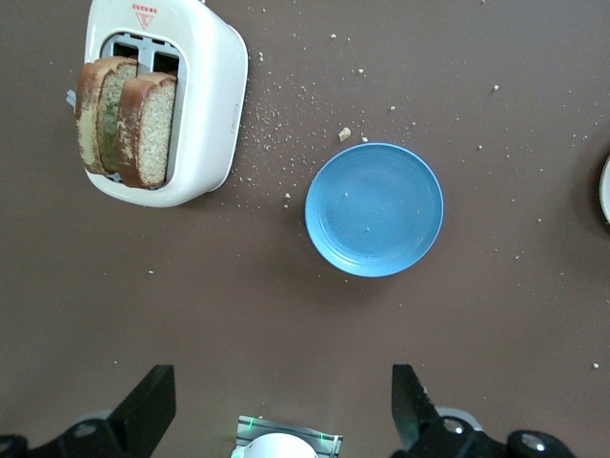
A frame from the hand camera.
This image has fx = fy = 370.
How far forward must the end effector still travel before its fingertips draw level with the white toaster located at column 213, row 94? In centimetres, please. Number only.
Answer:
24.0
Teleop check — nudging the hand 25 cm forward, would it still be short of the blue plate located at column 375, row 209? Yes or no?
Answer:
yes
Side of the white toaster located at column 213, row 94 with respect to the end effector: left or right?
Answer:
left
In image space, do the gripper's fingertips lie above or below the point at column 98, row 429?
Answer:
above
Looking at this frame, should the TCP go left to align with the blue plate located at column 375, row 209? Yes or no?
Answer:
no
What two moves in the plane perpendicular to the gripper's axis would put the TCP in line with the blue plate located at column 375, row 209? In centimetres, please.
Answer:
right: 10.8 and up: 6.3
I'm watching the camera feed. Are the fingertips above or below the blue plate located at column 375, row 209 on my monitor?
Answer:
below
